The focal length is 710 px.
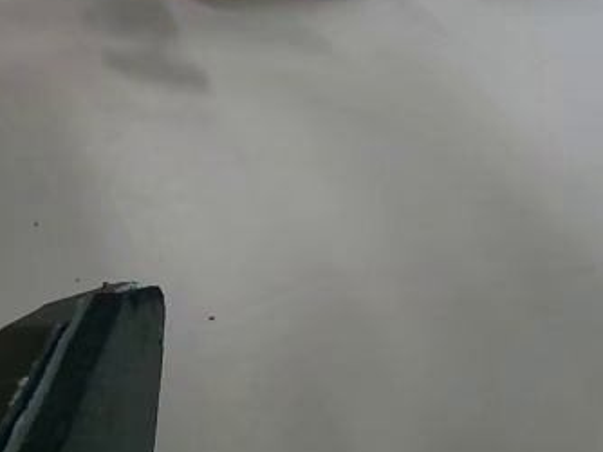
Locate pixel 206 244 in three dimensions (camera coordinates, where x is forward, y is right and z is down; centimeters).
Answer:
(23.9, -3.2, 0.6)

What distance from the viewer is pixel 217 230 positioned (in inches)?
9.61

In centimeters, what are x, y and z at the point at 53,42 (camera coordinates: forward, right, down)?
(35.1, -12.1, -9.0)

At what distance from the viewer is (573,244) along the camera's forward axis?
0.225 metres

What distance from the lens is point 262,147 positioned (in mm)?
280

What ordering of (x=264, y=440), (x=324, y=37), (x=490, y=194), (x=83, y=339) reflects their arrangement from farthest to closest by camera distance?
(x=324, y=37) → (x=490, y=194) → (x=264, y=440) → (x=83, y=339)

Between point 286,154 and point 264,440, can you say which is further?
point 286,154

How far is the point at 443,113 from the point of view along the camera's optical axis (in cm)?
29.3

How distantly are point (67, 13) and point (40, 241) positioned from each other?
0.175 m

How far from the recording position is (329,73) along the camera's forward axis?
32.3cm

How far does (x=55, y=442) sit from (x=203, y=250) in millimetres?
175

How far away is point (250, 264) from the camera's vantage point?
230 millimetres

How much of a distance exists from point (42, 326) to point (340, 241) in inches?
6.53

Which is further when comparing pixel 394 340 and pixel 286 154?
pixel 286 154

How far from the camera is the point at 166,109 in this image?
304 mm

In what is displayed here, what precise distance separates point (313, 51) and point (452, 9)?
0.084 metres

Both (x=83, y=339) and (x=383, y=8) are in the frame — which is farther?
(x=383, y=8)

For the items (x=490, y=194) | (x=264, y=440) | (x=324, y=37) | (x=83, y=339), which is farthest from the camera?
(x=324, y=37)

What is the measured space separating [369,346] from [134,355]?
0.121 metres

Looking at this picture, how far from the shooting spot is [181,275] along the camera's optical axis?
0.228 m

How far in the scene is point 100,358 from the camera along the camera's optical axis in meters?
0.072

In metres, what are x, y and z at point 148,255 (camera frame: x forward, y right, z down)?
(0.236, -0.050, 0.010)
